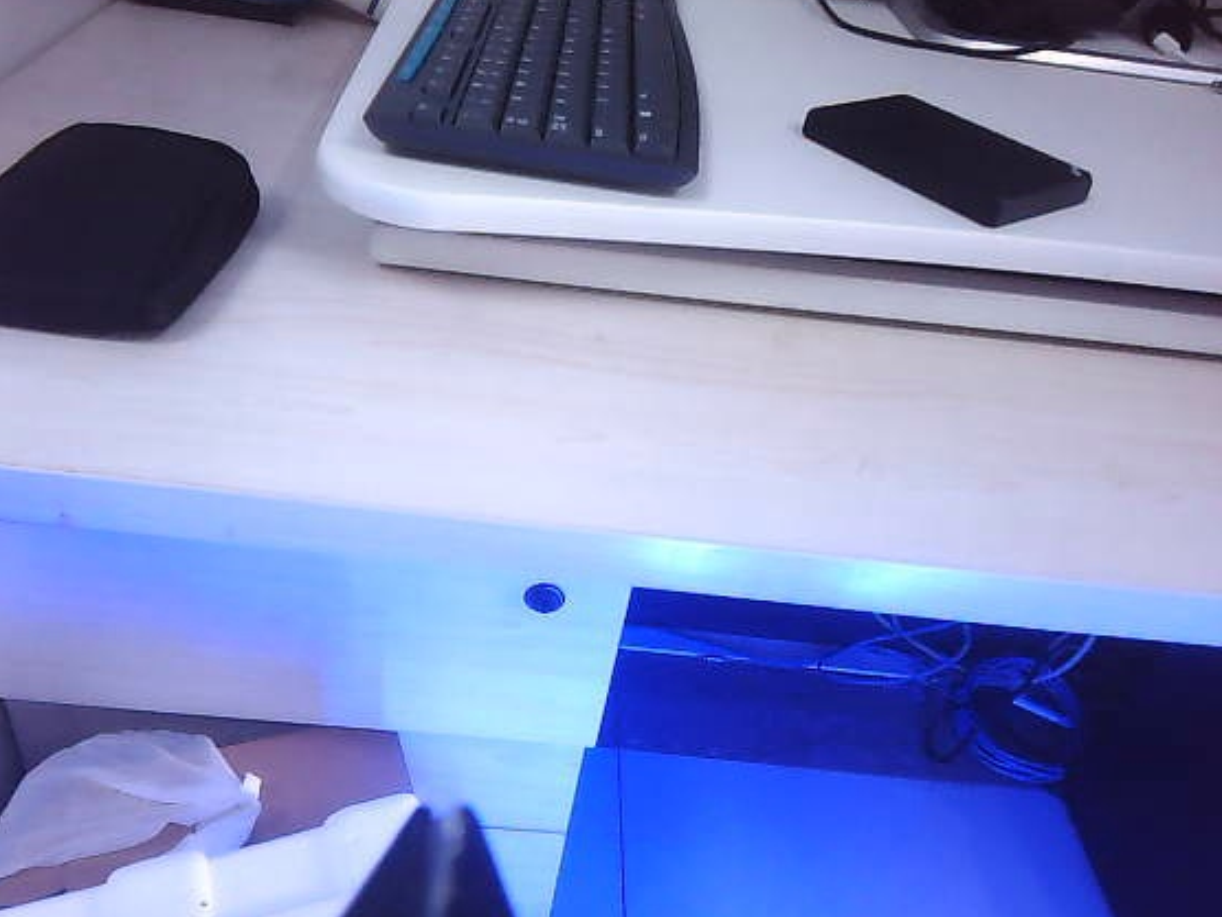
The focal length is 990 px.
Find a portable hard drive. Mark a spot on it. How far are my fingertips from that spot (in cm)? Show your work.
Where the fingertips would meet: at (442, 831), depth ≈ 9.5 cm
Portable hard drive: at (987, 177), depth ≈ 46.3 cm
Ahead = object depth − fingertip depth = 46.3 − 9.5 = 36.8 cm
Right of the fingertips ≈ 21.6 cm
Down from the fingertips ≈ -15.5 cm
Total distance = √(ahead² + right² + down²) = √(36.8² + 21.6² + (-15.5)²) = 45.4 cm
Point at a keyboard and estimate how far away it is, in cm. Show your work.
Location: (548, 60)
Edge pixels: (415, 31), (694, 73)
Span in pixels = √((694 − 415)² + (73 − 31)²) = 282 px
Physical span ≈ 14.6 cm
Distance = focal length × physical span ÷ span in pixels = 990 × 14.6 ÷ 282 = 51.3 cm
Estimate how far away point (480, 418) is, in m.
0.39
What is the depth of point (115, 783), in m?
0.60
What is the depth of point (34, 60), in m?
0.62
